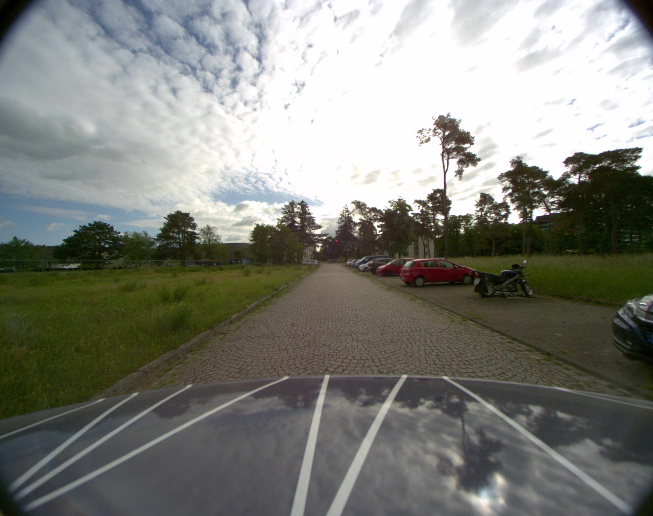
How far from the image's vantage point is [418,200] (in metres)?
77.3

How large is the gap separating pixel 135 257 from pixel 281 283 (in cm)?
8787

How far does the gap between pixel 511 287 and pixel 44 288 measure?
25650 mm

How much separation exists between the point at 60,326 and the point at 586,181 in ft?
228

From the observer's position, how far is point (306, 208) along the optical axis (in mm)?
72575

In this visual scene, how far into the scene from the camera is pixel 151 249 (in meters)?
77.5

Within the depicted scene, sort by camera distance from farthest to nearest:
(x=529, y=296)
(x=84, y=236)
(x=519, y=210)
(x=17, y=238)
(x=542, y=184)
(x=17, y=238) > (x=84, y=236) > (x=519, y=210) > (x=542, y=184) > (x=529, y=296)

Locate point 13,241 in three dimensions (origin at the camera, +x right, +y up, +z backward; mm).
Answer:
(-107896, 6437, -78620)

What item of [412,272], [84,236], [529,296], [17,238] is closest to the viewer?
[529,296]

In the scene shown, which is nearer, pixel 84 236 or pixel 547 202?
pixel 547 202

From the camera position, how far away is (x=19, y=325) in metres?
4.82

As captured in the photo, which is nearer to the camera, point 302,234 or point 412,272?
point 412,272

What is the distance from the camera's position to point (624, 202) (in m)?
39.6

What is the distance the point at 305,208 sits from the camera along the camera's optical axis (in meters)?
72.5

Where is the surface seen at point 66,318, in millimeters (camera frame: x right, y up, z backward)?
(-6789, -1515, -5960)

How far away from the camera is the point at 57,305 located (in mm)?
8663

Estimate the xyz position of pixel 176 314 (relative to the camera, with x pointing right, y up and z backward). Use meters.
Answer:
(-3.74, -1.34, -5.66)

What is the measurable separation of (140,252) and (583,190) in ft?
375

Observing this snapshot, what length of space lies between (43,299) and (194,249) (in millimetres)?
74575

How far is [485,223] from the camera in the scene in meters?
77.4

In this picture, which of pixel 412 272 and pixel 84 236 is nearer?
pixel 412 272

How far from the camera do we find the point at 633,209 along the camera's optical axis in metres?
36.1

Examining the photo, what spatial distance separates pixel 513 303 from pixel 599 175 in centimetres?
5767
